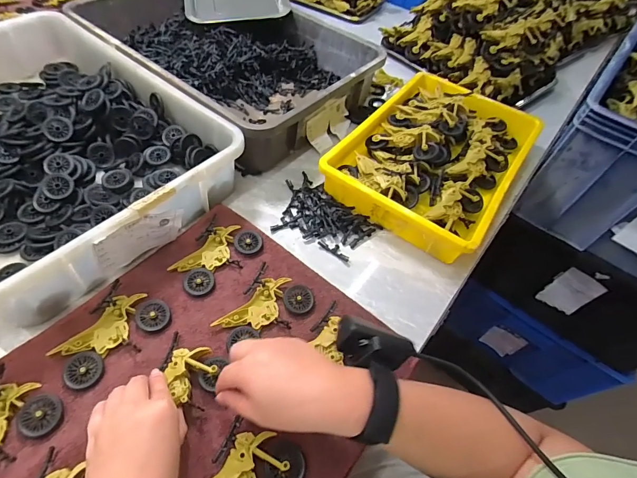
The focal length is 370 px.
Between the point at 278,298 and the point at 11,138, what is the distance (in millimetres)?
452

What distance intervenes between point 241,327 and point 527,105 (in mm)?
798

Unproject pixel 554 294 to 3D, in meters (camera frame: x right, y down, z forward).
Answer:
(0.517, 0.122, 0.838)

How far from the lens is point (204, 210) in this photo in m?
0.518

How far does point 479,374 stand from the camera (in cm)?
112.8

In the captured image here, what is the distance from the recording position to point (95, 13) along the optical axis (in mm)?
684

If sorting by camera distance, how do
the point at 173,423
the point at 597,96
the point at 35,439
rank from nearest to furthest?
the point at 173,423
the point at 35,439
the point at 597,96

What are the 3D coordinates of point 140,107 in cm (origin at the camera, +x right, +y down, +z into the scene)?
(-28.4, -20.9, 56.8)

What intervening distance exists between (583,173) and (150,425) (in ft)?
2.302

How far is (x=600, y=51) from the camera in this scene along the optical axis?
947mm

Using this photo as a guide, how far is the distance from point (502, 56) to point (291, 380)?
761 mm

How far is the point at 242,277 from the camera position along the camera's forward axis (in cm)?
46.6

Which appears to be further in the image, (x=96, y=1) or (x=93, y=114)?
(x=96, y=1)

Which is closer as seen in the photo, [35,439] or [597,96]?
[35,439]

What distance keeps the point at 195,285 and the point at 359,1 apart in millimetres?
881

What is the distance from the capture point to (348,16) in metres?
0.950

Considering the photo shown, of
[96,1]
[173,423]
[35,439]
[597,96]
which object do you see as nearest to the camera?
[173,423]

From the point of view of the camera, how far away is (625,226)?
0.625 m

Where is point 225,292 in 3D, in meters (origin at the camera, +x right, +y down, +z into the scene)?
(-0.117, 0.067, 0.450)

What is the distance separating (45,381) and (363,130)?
1.755ft

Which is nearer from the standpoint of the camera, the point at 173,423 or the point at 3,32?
the point at 173,423

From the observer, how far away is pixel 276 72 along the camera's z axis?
2.395 feet

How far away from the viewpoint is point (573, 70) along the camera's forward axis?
3.206 feet
